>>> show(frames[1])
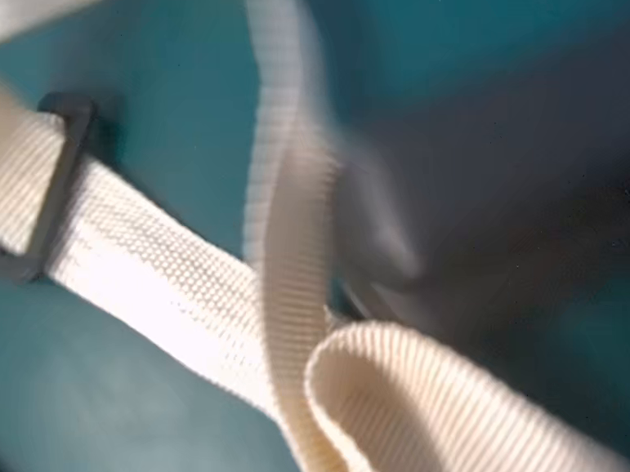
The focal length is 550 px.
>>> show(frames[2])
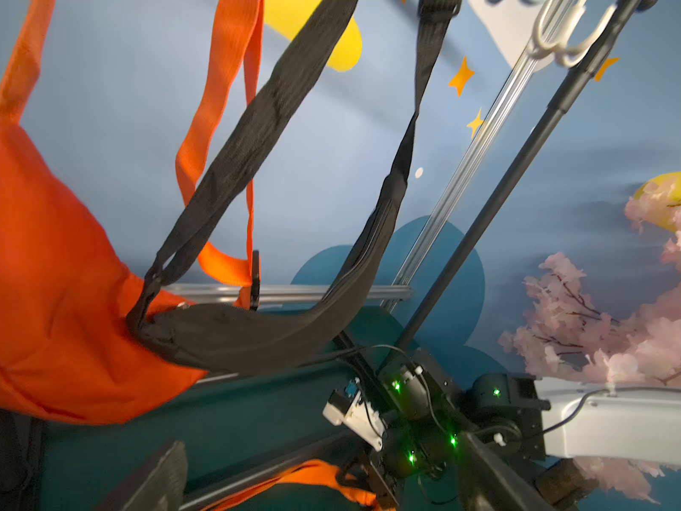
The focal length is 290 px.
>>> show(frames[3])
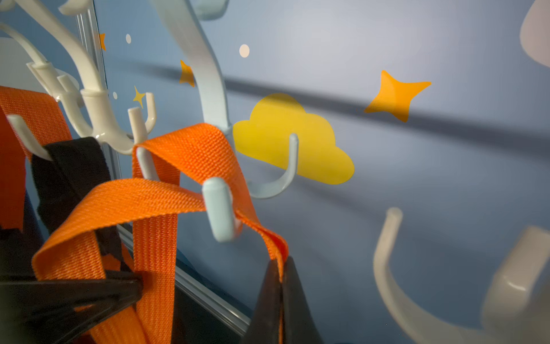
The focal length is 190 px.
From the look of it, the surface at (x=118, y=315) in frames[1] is 12.0 centimetres from the camera.
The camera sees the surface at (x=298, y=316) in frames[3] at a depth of 6.3 centimetres.
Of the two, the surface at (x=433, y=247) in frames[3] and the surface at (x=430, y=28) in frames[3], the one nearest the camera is the surface at (x=430, y=28) in frames[3].
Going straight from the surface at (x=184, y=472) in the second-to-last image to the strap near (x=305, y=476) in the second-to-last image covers 38.5 centimetres.
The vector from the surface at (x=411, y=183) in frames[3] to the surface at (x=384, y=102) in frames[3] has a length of 12.3 centimetres.
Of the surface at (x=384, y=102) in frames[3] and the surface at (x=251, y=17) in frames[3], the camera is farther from the surface at (x=251, y=17) in frames[3].
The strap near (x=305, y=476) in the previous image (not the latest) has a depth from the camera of 38.9 centimetres.
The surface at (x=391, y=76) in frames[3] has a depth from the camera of 27.2 centimetres.
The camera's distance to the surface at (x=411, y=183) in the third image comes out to 29.5 centimetres.
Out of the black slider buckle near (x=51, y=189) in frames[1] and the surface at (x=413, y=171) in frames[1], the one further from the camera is the black slider buckle near (x=51, y=189) in frames[1].
